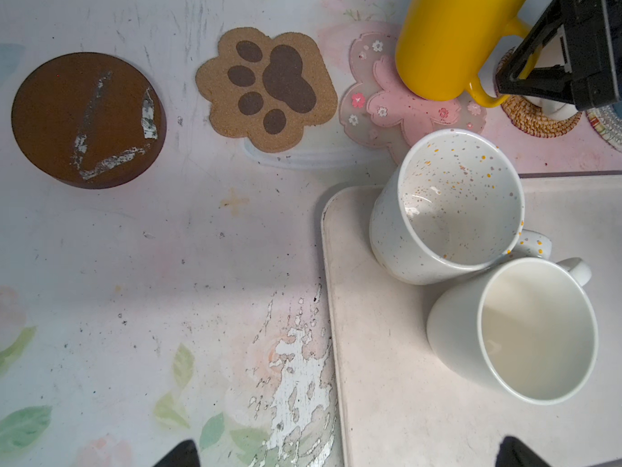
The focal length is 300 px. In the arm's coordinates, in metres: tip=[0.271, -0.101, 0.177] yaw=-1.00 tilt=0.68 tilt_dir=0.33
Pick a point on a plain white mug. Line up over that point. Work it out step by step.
Plain white mug: at (480, 339)
Where the gripper would land: (312, 369)
Gap right in the image ≈ 0.089 m
Gap up in the image ≈ 0.025 m
Image right, in the arm's axes = (cos(yaw), sin(yaw)) = (cos(-1.00), sin(-1.00)) = (0.540, -0.841)
Image up, in the arm's axes = (-sin(yaw), cos(yaw)) = (0.841, 0.540)
Move = gap right × image right + gap up × image up = 0.089 × (0.540, -0.841) + 0.025 × (0.841, 0.540) = (0.069, -0.061) m
Target = tip + move = (0.271, -0.101) + (0.069, -0.061) = (0.340, -0.162) m
Length of the move = √(0.069² + (-0.061)²) = 0.092 m
Lined up to begin with (within 0.02 m)? 0.092 ≥ 0.02, so no
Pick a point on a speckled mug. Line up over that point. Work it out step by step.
Speckled mug: at (446, 221)
Where the gripper would land: (312, 369)
Gap right in the image ≈ 0.123 m
Gap up in the image ≈ 0.123 m
Image right, in the arm's axes = (cos(yaw), sin(yaw)) = (cos(-1.00), sin(-1.00)) = (0.540, -0.841)
Image up, in the arm's axes = (-sin(yaw), cos(yaw)) = (0.841, 0.540)
Move = gap right × image right + gap up × image up = 0.123 × (0.540, -0.841) + 0.123 × (0.841, 0.540) = (0.170, -0.037) m
Target = tip + move = (0.271, -0.101) + (0.170, -0.037) = (0.441, -0.138) m
Length of the move = √(0.170² + (-0.037)²) = 0.174 m
Lined up to begin with (within 0.02 m)? 0.174 ≥ 0.02, so no
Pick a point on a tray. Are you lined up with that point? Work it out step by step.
Tray: at (425, 426)
Where the gripper would land: (312, 369)
Gap right in the image ≈ 0.098 m
Gap up in the image ≈ -0.047 m
Image right, in the arm's axes = (cos(yaw), sin(yaw)) = (cos(-1.00), sin(-1.00)) = (0.540, -0.841)
Image up, in the arm's axes = (-sin(yaw), cos(yaw)) = (0.841, 0.540)
Move = gap right × image right + gap up × image up = 0.098 × (0.540, -0.841) + (-0.047) × (0.841, 0.540) = (0.013, -0.108) m
Target = tip + move = (0.271, -0.101) + (0.013, -0.108) = (0.284, -0.209) m
Length of the move = √(0.013² + (-0.108)²) = 0.109 m
Lined up (within 0.02 m)? 0.109 ≥ 0.02, so no
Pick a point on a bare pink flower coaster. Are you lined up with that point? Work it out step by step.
Bare pink flower coaster: at (386, 117)
Where the gripper would land: (312, 369)
Gap right in the image ≈ 0.069 m
Gap up in the image ≈ 0.223 m
Image right, in the arm's axes = (cos(yaw), sin(yaw)) = (cos(-1.00), sin(-1.00)) = (0.540, -0.841)
Image up, in the arm's axes = (-sin(yaw), cos(yaw)) = (0.841, 0.540)
Move = gap right × image right + gap up × image up = 0.069 × (0.540, -0.841) + 0.223 × (0.841, 0.540) = (0.225, 0.062) m
Target = tip + move = (0.271, -0.101) + (0.225, 0.062) = (0.496, -0.039) m
Length of the move = √(0.225² + 0.062²) = 0.233 m
Lined up (within 0.02 m)? 0.233 ≥ 0.02, so no
